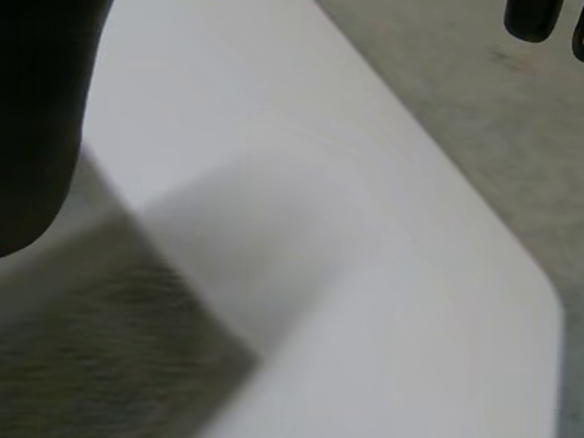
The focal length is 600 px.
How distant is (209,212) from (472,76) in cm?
35.0

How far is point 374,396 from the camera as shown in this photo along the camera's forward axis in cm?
35.2

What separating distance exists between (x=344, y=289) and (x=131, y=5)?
0.23 m

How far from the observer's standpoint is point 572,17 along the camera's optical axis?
512 millimetres

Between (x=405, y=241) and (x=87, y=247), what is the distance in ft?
0.86

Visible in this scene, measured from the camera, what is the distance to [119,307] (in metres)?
0.28

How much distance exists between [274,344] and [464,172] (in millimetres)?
366

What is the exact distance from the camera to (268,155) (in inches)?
16.17

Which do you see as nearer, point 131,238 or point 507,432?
point 131,238

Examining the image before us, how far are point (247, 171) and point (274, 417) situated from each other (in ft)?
0.51

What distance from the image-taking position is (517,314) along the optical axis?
53.4 cm

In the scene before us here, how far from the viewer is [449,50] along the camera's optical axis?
0.57 meters

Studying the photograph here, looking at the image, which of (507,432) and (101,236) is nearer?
(101,236)

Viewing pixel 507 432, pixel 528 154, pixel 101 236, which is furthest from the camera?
pixel 528 154

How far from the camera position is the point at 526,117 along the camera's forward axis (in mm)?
568

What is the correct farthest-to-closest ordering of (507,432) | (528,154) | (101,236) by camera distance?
(528,154) → (507,432) → (101,236)

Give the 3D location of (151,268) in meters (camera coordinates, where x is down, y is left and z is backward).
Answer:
(0.023, 0.067, -0.299)

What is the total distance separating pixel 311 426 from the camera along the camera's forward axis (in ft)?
1.01

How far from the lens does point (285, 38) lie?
0.52 meters

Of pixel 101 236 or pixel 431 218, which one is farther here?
pixel 431 218

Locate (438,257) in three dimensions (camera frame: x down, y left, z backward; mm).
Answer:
(32, -122, -492)

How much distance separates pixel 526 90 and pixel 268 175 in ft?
1.00

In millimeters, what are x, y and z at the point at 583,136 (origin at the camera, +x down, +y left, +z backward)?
(-80, -282, -551)
